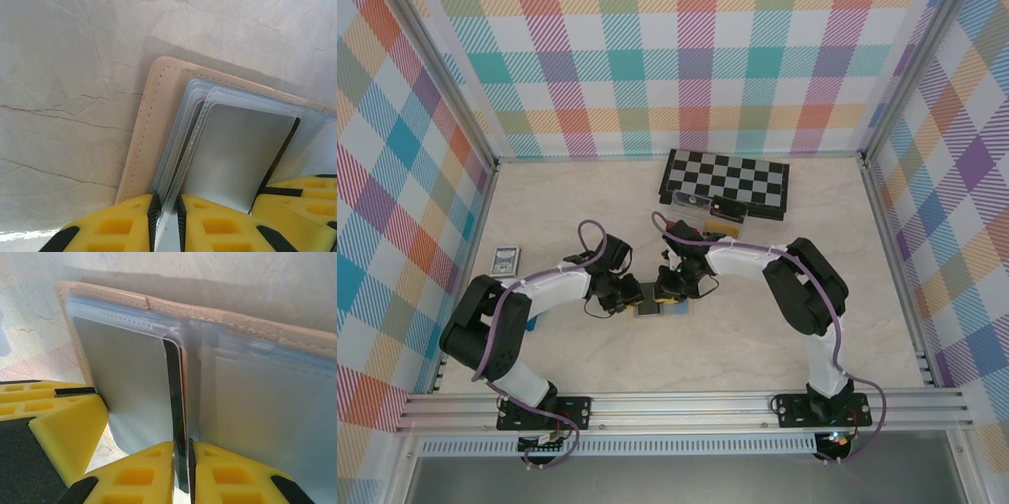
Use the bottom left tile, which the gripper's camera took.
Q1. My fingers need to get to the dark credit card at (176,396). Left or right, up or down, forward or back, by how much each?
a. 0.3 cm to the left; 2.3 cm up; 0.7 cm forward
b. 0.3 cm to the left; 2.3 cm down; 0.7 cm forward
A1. a

